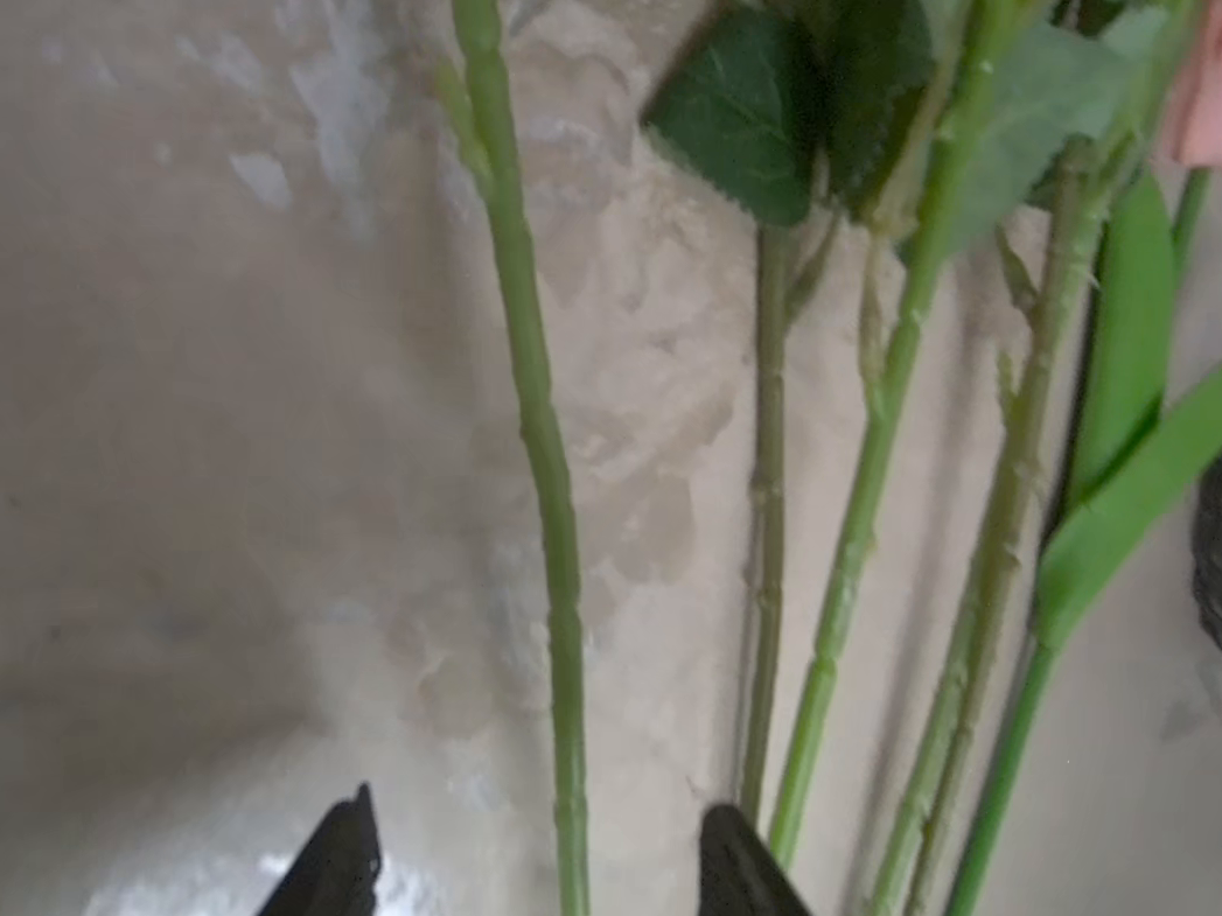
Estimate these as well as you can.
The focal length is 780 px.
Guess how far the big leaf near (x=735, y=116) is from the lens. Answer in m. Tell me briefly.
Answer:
Relative to the camera, the big leaf near (x=735, y=116) sits at a depth of 0.128 m.
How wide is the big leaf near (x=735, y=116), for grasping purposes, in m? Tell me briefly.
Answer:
The physical width of the big leaf near (x=735, y=116) comes out to 0.028 m.
